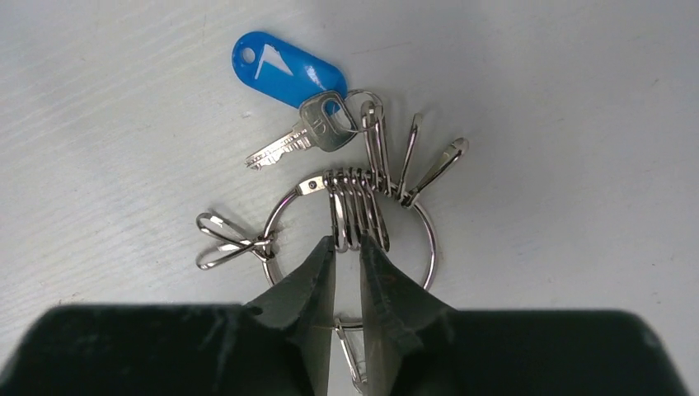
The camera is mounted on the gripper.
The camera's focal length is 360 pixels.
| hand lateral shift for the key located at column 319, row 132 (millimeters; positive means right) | -11 |
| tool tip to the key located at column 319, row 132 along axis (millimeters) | 33 |
